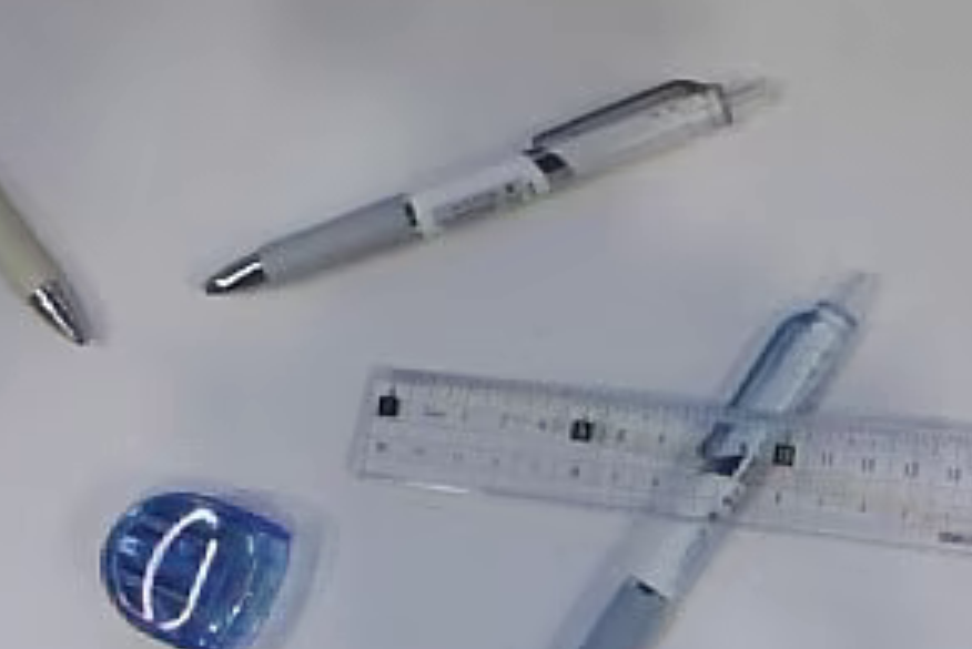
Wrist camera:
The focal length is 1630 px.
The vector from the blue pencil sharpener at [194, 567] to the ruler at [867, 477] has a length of 6 in.
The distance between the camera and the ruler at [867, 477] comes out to 16 in.
